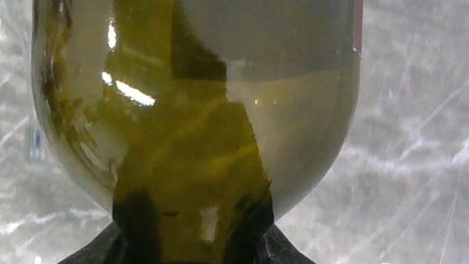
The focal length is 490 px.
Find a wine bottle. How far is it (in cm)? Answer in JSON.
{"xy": [198, 12], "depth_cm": 8.3}
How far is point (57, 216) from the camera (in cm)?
27.1
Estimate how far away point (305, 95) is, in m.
0.092
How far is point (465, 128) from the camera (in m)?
0.258
